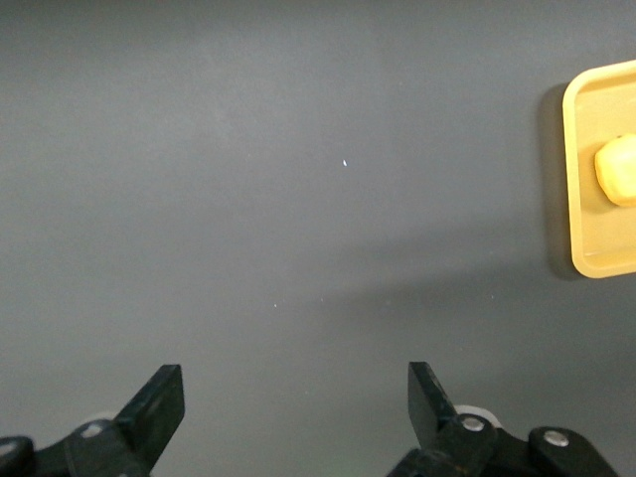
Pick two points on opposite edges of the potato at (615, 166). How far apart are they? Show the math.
True size ≈ 8.0 cm
Endpoints: (615, 139), (615, 204)
Apparent size = 204 - 139 = 65 px
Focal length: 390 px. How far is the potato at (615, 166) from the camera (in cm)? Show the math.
Depth = focal length · true size / apparent size = 390 · 8.0 / 65 = 48.0 cm
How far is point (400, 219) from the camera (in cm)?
52.3
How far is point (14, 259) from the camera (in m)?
0.541
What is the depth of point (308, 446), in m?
0.607
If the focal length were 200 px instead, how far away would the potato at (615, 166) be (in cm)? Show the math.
Depth = focal length · true size / apparent size = 200 · 8.0 / 65 = 24.6 cm
